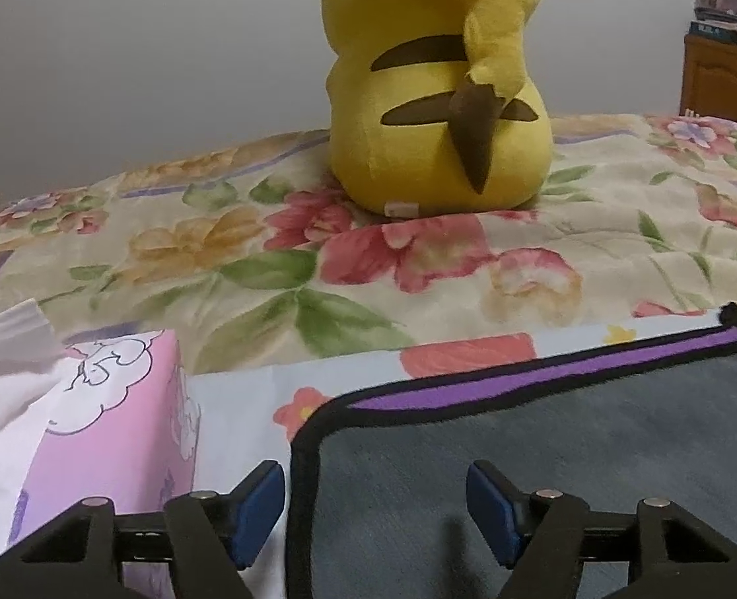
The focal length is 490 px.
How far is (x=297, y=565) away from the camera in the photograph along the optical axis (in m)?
0.154

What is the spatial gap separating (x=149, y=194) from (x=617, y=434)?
0.596 m

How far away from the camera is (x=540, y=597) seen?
59 millimetres

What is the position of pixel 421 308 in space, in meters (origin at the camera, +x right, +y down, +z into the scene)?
(0.037, 0.006, 0.346)

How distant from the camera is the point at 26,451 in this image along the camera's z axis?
5.32 inches

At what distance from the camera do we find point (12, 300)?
384 millimetres

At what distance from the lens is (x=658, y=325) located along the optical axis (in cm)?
28.1

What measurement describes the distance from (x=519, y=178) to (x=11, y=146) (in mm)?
1539

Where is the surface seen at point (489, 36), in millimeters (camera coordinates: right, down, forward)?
(99, -225, 365)

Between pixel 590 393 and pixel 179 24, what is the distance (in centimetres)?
140.5

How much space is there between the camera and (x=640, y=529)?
77 millimetres

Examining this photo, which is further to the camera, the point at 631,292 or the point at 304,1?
the point at 304,1

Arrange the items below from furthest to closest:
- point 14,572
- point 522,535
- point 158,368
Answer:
1. point 158,368
2. point 522,535
3. point 14,572

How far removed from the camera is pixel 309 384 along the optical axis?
254mm

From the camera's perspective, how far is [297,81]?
1319mm

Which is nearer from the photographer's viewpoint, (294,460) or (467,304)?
(294,460)

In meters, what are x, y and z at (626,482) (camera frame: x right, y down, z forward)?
(0.109, 0.074, 0.176)

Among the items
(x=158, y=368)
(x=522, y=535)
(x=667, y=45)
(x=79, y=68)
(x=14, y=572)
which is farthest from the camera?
(x=667, y=45)

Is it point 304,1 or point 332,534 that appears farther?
point 304,1

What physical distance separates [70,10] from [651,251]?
1.519 metres

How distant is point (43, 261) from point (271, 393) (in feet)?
1.225

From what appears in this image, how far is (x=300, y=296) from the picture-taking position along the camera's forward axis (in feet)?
1.211

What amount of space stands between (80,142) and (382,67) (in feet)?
4.118
